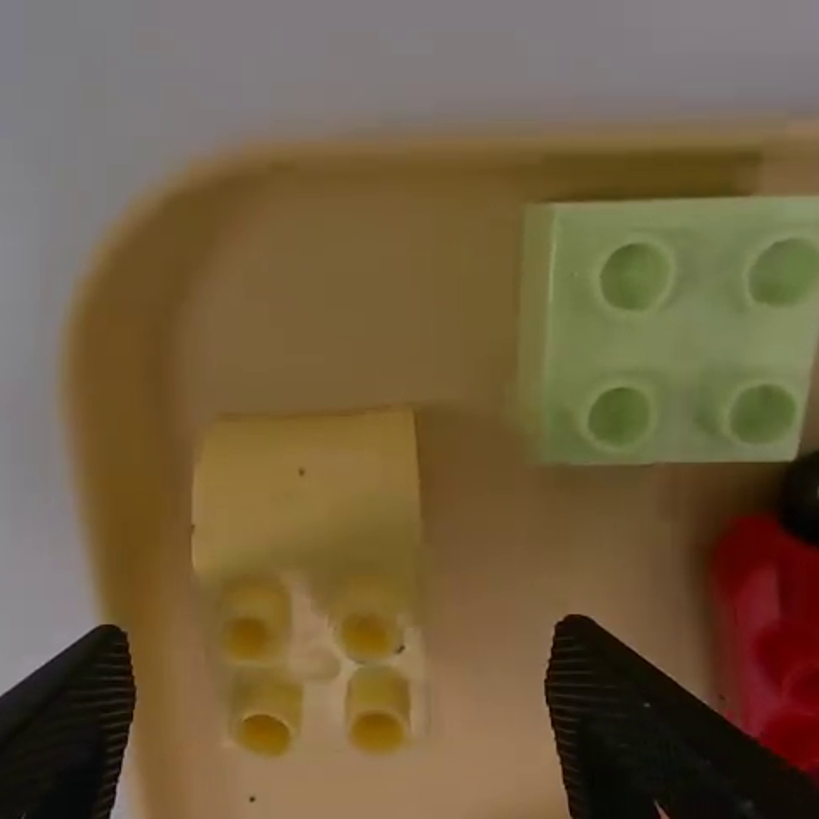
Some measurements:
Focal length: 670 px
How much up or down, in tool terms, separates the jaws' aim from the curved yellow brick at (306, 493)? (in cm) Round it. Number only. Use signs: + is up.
+2
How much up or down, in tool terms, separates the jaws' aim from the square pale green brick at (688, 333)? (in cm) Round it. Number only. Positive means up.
+5
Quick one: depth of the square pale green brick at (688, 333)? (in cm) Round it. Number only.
8
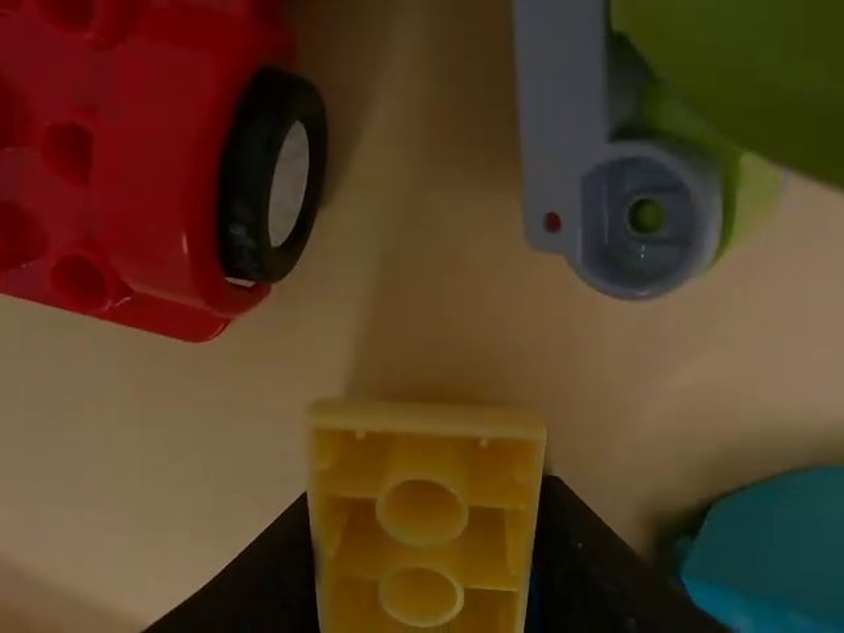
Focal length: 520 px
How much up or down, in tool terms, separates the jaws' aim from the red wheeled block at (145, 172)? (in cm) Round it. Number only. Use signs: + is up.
+6
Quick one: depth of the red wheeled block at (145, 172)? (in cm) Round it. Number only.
5
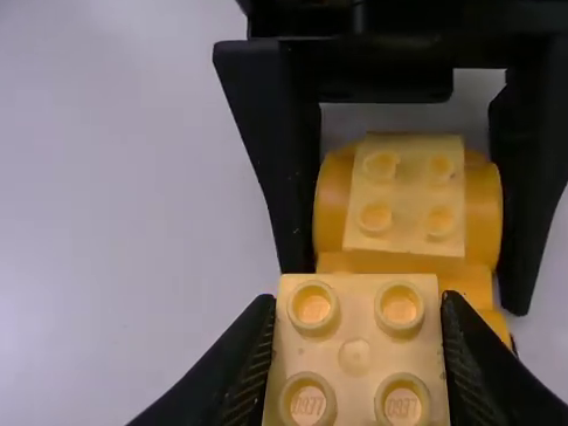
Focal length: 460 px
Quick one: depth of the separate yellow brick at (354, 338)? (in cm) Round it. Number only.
8
